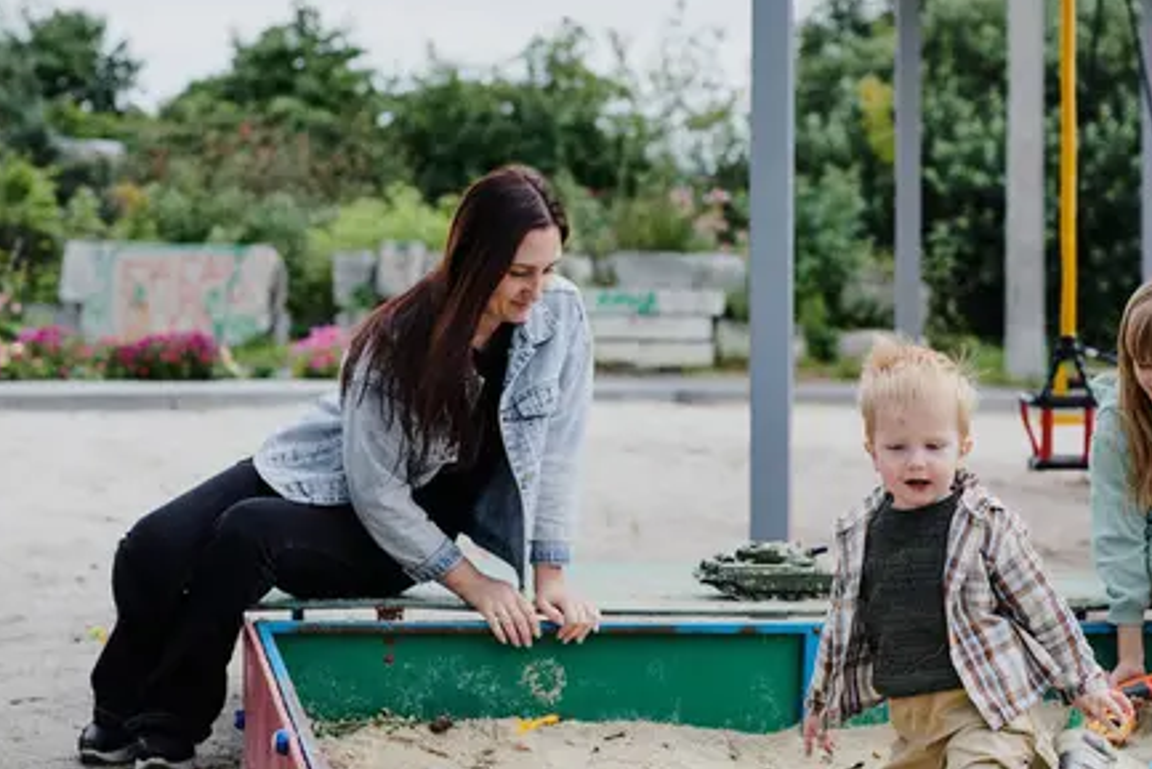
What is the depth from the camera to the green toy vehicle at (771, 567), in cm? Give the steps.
Edge pixels: (695, 571), (831, 571)
True size across the view ≈ 27.0 cm
Size in pixels = 831 - 695 = 136 px
Focal length ≈ 2070 px
Distance = focal length × true size / size in pixels = 2070 × 27.0 / 136 = 411.0 cm
